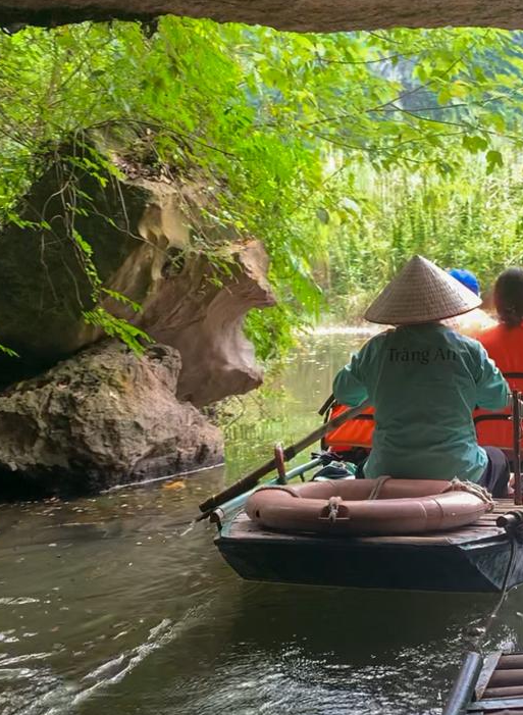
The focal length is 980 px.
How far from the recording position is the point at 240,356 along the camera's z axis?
878 centimetres

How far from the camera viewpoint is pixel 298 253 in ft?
28.0

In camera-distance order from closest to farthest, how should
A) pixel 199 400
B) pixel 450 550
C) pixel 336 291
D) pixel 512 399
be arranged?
pixel 450 550
pixel 512 399
pixel 199 400
pixel 336 291

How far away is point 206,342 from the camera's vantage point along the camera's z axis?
28.0ft

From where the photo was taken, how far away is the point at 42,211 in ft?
23.4

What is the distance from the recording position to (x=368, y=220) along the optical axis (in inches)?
711

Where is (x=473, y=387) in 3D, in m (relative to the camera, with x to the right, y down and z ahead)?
(0.99, 0.14, 4.56)

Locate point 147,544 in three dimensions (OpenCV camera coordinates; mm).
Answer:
(-679, 1111, 5950)

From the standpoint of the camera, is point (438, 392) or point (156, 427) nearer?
point (438, 392)

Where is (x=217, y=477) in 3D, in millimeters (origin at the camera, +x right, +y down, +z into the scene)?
(-341, 940, 7759)

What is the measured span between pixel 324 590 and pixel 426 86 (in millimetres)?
3356

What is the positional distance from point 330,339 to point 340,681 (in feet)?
45.7

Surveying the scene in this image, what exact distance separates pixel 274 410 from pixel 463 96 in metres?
5.22

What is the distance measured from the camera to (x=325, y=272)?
19674 millimetres

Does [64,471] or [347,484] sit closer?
[347,484]

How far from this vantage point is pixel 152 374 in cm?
775

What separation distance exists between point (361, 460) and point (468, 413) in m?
1.53

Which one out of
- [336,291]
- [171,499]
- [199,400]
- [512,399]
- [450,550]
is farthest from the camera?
[336,291]

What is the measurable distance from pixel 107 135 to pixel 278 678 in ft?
15.0

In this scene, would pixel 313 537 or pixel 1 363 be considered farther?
pixel 1 363

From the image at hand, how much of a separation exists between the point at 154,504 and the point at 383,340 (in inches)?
112

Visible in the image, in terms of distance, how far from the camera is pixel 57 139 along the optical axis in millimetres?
6724

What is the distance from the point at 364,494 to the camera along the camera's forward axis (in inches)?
180
